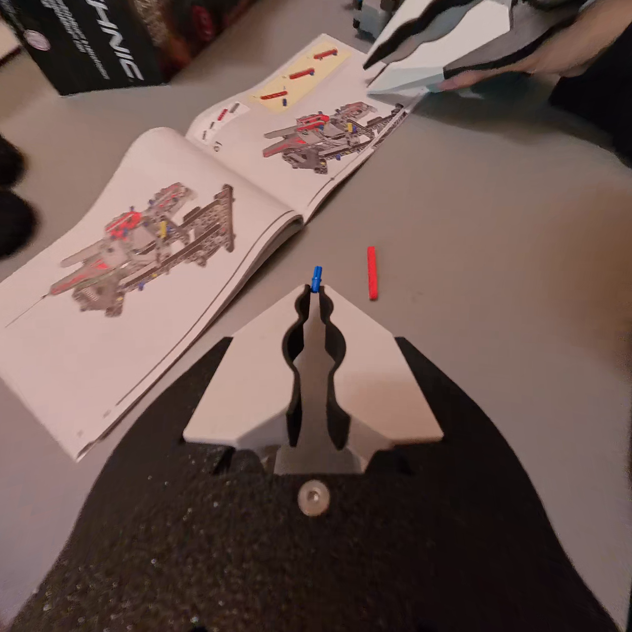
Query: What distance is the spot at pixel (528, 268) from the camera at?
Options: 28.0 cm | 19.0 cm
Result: 19.0 cm
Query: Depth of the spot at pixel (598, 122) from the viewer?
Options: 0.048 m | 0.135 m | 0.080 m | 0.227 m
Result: 0.227 m
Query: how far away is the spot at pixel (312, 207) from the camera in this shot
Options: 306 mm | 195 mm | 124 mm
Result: 195 mm
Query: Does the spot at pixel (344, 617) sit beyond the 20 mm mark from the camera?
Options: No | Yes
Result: Yes
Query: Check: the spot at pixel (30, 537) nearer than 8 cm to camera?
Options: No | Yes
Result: No
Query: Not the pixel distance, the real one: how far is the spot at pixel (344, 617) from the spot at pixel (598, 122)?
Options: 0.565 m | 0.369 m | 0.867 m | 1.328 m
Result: 0.369 m
